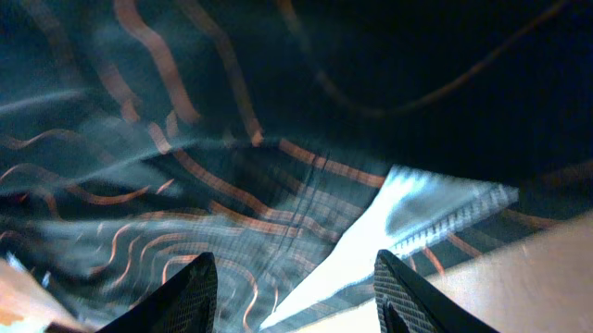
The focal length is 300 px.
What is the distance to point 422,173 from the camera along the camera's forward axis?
0.260 ft

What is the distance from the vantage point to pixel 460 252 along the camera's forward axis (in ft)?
0.309

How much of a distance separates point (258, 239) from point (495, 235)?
8.5 centimetres

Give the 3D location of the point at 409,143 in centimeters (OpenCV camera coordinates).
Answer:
(2.9, -0.5, 7.5)

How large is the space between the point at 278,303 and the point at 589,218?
0.140 meters

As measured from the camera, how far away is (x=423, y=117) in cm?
7.0

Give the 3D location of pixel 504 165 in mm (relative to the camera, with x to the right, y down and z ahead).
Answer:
(50, 0, 71)

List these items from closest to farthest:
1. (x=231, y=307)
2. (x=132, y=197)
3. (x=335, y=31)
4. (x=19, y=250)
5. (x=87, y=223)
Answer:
(x=335, y=31) < (x=132, y=197) < (x=87, y=223) < (x=231, y=307) < (x=19, y=250)

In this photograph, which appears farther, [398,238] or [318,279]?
[318,279]

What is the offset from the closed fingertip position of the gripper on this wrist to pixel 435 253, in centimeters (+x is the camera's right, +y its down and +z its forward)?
(4.7, -0.5, 0.4)

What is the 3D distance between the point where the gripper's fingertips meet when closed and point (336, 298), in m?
0.058

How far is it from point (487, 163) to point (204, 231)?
0.378ft

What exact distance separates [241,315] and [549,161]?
19.3cm

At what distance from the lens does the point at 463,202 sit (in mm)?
81

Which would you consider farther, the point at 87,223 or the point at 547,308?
the point at 87,223

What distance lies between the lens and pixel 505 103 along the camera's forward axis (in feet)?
0.204

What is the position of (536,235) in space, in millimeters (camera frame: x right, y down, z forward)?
(66, 19, 81)

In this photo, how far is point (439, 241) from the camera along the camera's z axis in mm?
94

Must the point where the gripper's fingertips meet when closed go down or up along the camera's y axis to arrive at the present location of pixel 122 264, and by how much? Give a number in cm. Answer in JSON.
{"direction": "down", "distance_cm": 3.3}

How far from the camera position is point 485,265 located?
9.5 cm

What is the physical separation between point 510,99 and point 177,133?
0.295 feet

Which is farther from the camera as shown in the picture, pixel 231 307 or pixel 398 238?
pixel 231 307

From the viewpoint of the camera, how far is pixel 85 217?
0.160 m

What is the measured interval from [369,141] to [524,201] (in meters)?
0.042

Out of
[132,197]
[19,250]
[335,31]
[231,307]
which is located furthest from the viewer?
[19,250]

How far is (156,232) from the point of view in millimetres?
154

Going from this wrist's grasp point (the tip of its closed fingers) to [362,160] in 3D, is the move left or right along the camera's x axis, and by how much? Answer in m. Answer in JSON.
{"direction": "right", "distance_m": 0.019}
